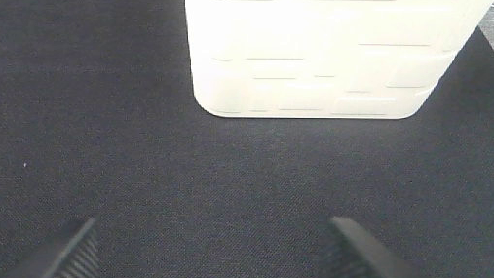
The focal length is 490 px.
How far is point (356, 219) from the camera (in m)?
0.39
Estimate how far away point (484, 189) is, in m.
0.41
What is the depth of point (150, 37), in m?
0.51
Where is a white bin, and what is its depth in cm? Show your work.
Pixel: (336, 26)
Edge pixels: (186, 14), (484, 14)
Size in the image = 484 - 186 = 298 px
True size ≈ 21.3 cm
Depth = focal length · true size / size in the image = 490 · 21.3 / 298 = 35.0 cm
